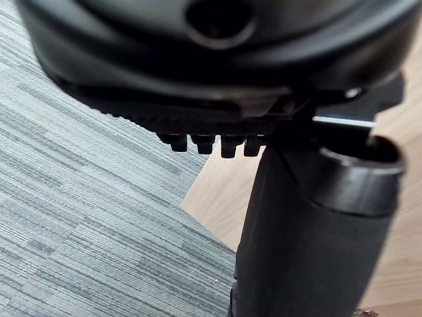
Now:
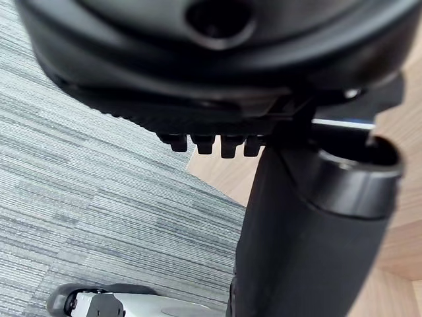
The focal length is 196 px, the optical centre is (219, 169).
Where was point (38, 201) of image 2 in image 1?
[18, 223]
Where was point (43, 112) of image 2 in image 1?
[49, 134]
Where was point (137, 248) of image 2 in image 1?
[111, 291]
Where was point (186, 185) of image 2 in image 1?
[178, 222]
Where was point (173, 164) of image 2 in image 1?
[169, 198]
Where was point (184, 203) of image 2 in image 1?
[172, 243]
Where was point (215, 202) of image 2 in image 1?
[206, 245]
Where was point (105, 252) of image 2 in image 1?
[75, 291]
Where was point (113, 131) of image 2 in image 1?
[115, 159]
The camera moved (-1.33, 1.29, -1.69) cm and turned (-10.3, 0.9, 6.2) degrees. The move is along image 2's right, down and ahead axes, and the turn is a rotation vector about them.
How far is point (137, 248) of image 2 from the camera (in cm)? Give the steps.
Same point in image 1: (111, 291)
Lens distortion: small
With the camera's turn undone = (111, 291) rotated by (10.3, -0.9, -6.2) degrees = (128, 257)
Shift in x = 128 − 137 = -9 px, too small to triangulate
Depth by eye ≈ 44.6 cm
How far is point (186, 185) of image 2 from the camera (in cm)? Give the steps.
Same point in image 1: (178, 222)
Lens distortion: small
With the camera's turn undone = (178, 222) rotated by (10.3, -0.9, -6.2) degrees = (180, 190)
Shift in x = 180 − 186 = -6 px, too small to triangulate
Depth by eye ≈ 56.8 cm
